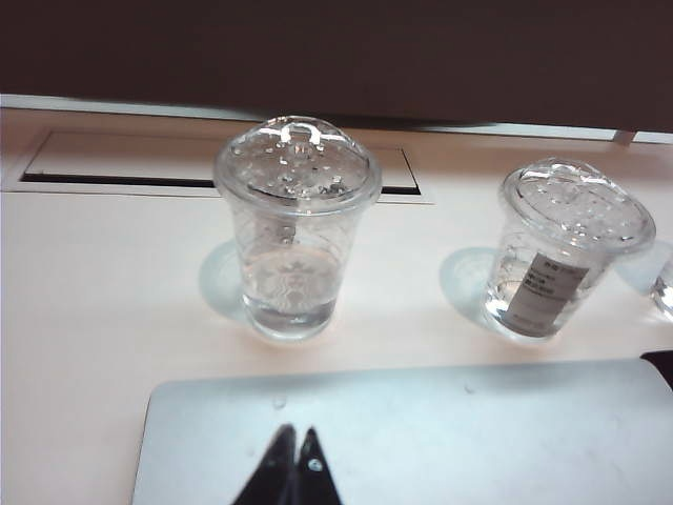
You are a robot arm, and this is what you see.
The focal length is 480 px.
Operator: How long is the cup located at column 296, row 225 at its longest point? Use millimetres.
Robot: Approx. 137 mm
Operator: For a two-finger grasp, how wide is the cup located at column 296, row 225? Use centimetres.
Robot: Approx. 8.2 cm
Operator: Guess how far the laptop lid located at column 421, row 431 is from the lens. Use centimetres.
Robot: Approx. 26.9 cm
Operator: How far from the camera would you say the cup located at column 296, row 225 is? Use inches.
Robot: Approx. 10.0 in
